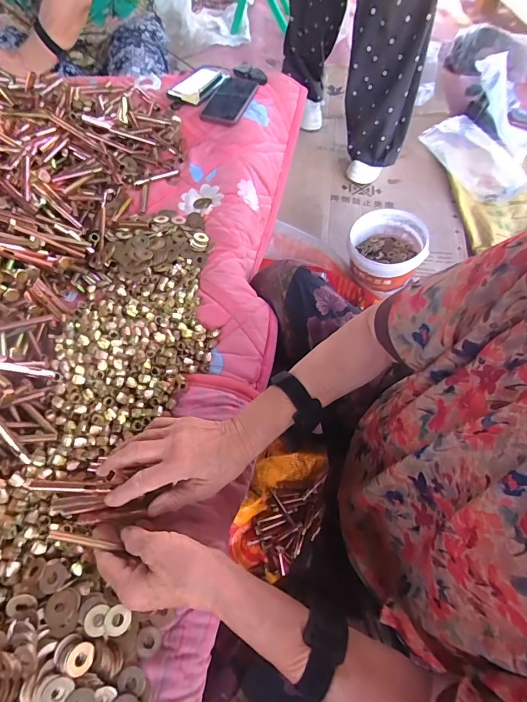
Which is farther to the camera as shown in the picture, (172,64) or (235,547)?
(172,64)

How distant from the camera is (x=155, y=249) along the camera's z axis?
58.1 cm

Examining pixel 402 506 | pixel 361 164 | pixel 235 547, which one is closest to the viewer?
pixel 402 506

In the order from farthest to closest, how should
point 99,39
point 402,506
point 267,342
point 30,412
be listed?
point 99,39, point 267,342, point 30,412, point 402,506

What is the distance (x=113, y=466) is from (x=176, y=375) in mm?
149

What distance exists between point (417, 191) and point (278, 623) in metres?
1.499

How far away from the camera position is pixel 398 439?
36.9 centimetres

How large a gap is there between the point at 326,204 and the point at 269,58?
1.408 m

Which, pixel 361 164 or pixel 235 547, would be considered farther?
pixel 361 164

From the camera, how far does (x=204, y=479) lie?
37.4 centimetres

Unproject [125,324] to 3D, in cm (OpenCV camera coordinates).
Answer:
(-18.4, -3.6, 48.8)

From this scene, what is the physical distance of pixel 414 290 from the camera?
1.182 ft

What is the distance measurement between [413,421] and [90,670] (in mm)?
374

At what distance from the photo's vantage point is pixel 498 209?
4.409ft

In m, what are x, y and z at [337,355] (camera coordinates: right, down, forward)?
(0.083, 0.005, 0.413)

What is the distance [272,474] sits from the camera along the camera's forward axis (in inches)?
35.42

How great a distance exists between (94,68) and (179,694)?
4.987 feet

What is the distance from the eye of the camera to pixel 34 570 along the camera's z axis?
0.367 metres

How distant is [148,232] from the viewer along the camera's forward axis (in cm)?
58.7

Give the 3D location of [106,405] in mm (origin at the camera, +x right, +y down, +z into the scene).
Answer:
(-189, 66, 439)

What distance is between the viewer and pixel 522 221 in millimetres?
1347

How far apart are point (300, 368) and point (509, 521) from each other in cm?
23.3

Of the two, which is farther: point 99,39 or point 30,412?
point 99,39
